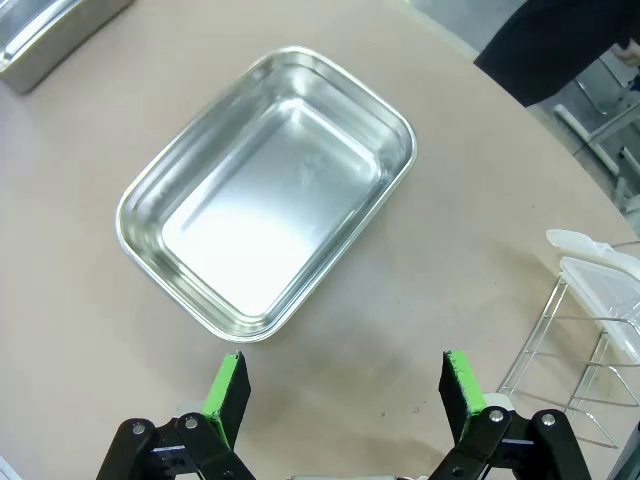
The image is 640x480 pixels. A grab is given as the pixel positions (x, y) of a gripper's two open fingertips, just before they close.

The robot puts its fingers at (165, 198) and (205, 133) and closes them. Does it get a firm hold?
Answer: No

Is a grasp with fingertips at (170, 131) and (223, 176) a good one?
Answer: Yes

